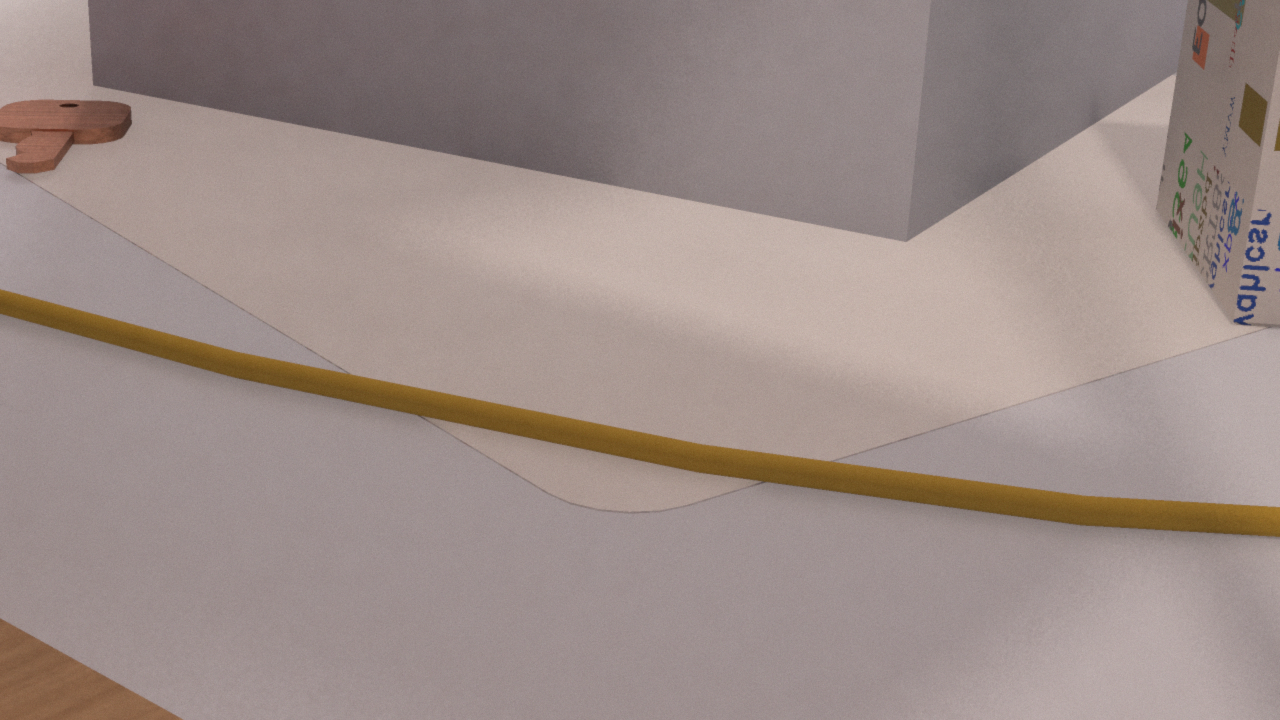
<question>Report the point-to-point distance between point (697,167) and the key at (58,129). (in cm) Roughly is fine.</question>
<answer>13 cm</answer>
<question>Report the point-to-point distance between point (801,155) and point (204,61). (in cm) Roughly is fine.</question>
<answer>14 cm</answer>
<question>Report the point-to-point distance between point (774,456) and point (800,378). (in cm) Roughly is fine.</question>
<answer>4 cm</answer>
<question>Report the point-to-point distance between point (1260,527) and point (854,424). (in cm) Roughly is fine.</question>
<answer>5 cm</answer>
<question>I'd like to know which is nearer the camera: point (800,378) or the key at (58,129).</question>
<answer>Point (800,378) sits closer.</answer>
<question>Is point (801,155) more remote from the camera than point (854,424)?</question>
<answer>Yes.</answer>
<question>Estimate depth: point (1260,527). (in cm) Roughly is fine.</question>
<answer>Its depth is about 22 cm.</answer>
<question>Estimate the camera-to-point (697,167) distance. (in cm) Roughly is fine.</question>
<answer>Approximately 34 cm.</answer>
